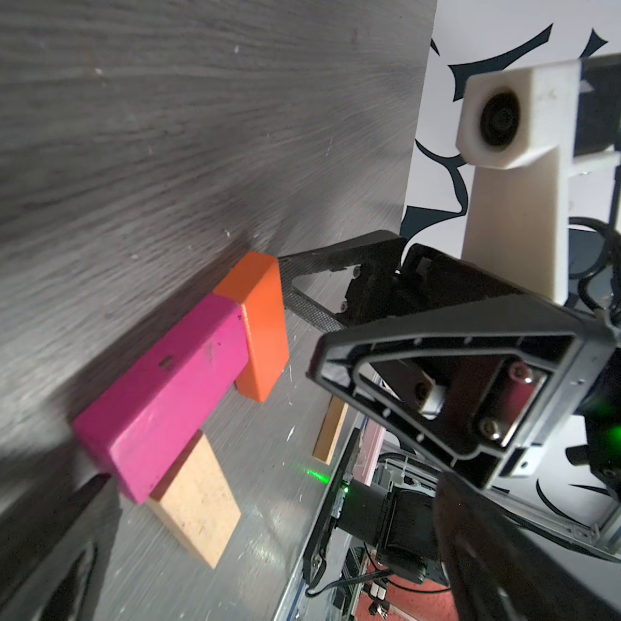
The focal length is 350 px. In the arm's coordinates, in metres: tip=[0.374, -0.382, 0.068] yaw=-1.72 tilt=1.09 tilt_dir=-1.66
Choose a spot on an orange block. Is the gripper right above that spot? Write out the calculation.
Orange block: at (253, 285)
Where the gripper would land: (179, 450)
Error right in the picture ≈ 0.044 m
Error up in the picture ≈ 0.037 m
Picture right, in the arm's axes = (cos(yaw), sin(yaw)) = (cos(-1.72), sin(-1.72)) = (-0.149, -0.989)
Picture up, in the arm's axes = (-sin(yaw), cos(yaw)) = (0.989, -0.149)
Move = error right * picture right + error up * picture up = 0.044 * (-0.149, -0.989) + 0.037 * (0.989, -0.149) = (0.030, -0.049) m
New position = tip + move = (0.374, -0.382) + (0.030, -0.049) = (0.404, -0.431) m
Length of the move = sqrt(0.030^2 + (-0.049)^2) = 0.057 m
Lined up (within 0.02 m)? 0.057 >= 0.02, so no
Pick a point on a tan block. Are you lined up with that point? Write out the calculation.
Tan block: at (191, 501)
Where the gripper would land: (179, 450)
Error right in the picture ≈ 0.004 m
Error up in the picture ≈ -0.028 m
Picture right, in the arm's axes = (cos(yaw), sin(yaw)) = (cos(-1.72), sin(-1.72)) = (-0.149, -0.989)
Picture up, in the arm's axes = (-sin(yaw), cos(yaw)) = (0.989, -0.149)
Move = error right * picture right + error up * picture up = 0.004 * (-0.149, -0.989) + (-0.028) * (0.989, -0.149) = (-0.028, 0.000) m
New position = tip + move = (0.374, -0.382) + (-0.028, 0.000) = (0.346, -0.382) m
Length of the move = sqrt((-0.028)^2 + 0.000^2) = 0.028 m
Lined up (within 0.02 m)? 0.028 >= 0.02, so no
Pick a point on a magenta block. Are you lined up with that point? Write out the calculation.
Magenta block: at (135, 428)
Where the gripper would land: (179, 450)
Error right in the picture ≈ -0.013 m
Error up in the picture ≈ 0.020 m
Picture right, in the arm's axes = (cos(yaw), sin(yaw)) = (cos(-1.72), sin(-1.72)) = (-0.149, -0.989)
Picture up, in the arm's axes = (-sin(yaw), cos(yaw)) = (0.989, -0.149)
Move = error right * picture right + error up * picture up = -0.013 * (-0.149, -0.989) + 0.020 * (0.989, -0.149) = (0.022, 0.010) m
New position = tip + move = (0.374, -0.382) + (0.022, 0.010) = (0.396, -0.372) m
Length of the move = sqrt(0.022^2 + 0.010^2) = 0.024 m
Lined up (within 0.02 m)? 0.024 >= 0.02, so no
